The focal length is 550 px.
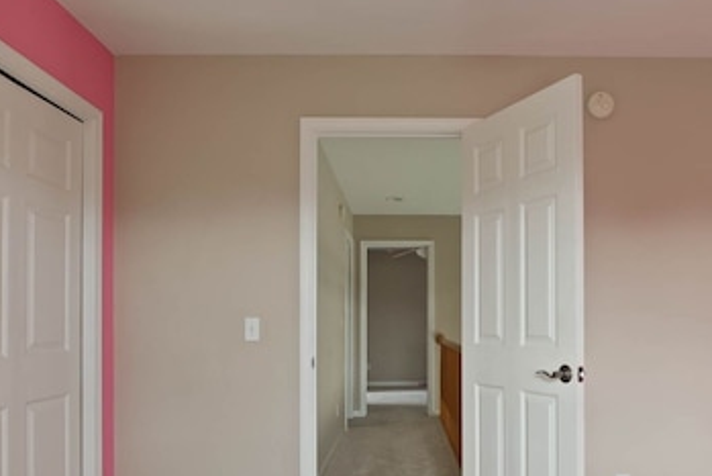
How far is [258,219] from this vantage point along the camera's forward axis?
2.75m

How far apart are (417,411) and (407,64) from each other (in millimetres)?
4836

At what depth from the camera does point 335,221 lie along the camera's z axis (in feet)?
16.7

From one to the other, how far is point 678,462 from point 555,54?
6.69 ft

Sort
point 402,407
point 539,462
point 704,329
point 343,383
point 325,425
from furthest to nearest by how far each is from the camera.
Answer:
point 402,407
point 343,383
point 325,425
point 704,329
point 539,462

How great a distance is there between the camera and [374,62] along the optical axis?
2807mm

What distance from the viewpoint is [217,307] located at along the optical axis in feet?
8.86

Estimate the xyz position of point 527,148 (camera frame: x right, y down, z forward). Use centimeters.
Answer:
(73, -36, 233)

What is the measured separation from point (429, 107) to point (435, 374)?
14.1ft

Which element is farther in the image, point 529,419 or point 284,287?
point 284,287

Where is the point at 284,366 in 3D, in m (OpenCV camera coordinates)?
(-0.33, 0.63, 2.64)

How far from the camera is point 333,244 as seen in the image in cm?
494

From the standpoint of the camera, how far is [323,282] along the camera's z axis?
4.34 m

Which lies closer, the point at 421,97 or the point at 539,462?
the point at 539,462

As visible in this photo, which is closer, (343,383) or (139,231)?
(139,231)

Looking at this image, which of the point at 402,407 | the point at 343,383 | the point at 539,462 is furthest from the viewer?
the point at 402,407

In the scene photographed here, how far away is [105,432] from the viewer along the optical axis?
256cm

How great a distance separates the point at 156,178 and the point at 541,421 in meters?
2.09

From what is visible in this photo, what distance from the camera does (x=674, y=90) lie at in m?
2.68

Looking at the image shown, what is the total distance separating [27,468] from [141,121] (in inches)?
63.8

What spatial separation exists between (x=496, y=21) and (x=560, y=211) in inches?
34.9

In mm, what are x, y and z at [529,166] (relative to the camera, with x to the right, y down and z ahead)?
(732, -285, 2311)

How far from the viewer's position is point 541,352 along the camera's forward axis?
2.12 metres
